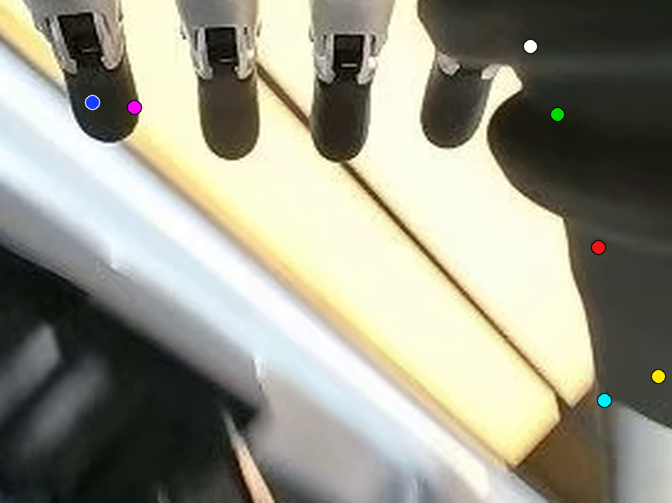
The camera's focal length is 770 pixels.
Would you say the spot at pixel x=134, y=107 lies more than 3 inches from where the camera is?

Yes.

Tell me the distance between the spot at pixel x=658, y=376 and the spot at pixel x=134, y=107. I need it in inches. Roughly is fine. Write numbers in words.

Five inches.

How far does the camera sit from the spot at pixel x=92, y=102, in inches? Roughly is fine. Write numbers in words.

Six inches.

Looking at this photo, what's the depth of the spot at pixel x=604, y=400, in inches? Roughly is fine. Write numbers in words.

Three inches.

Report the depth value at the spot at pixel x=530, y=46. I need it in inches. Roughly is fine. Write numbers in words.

Two inches.

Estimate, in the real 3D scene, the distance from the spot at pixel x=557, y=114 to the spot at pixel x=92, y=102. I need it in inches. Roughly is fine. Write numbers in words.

Five inches.

